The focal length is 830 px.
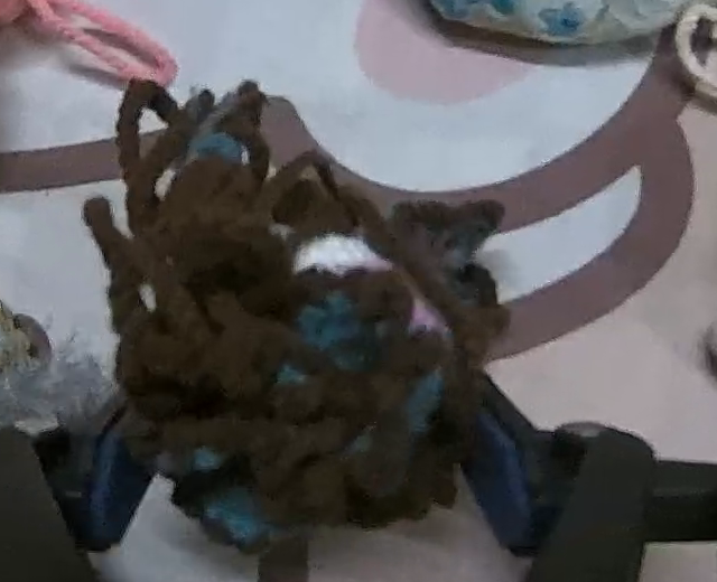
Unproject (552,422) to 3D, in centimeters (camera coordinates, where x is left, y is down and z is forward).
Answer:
(-4.2, 2.9, 17.5)

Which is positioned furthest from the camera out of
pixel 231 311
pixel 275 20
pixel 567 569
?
pixel 275 20

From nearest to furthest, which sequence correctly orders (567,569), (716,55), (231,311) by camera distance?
1. (567,569)
2. (231,311)
3. (716,55)

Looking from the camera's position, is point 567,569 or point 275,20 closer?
point 567,569

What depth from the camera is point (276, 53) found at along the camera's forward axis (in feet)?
0.645

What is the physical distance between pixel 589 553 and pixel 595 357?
107mm

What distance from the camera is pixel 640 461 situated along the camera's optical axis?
0.290 ft

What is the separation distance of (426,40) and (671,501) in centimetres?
13.0

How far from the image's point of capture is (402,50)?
189 mm

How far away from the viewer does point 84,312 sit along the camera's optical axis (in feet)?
0.668

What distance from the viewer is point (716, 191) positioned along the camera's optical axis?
170mm

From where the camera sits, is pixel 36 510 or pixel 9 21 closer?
pixel 36 510

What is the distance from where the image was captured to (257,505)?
112 mm

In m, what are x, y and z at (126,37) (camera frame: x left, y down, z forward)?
(0.060, -0.065, 0.203)

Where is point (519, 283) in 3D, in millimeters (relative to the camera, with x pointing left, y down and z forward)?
(-35, -1, 179)

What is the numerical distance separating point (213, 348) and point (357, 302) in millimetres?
19

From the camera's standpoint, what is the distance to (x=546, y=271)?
0.178 m

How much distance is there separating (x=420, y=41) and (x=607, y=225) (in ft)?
0.198

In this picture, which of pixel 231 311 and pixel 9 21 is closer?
pixel 231 311

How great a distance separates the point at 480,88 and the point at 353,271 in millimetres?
93

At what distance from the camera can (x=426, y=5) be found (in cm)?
18.8

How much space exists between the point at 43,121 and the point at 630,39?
0.153 metres

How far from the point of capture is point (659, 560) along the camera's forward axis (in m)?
0.162
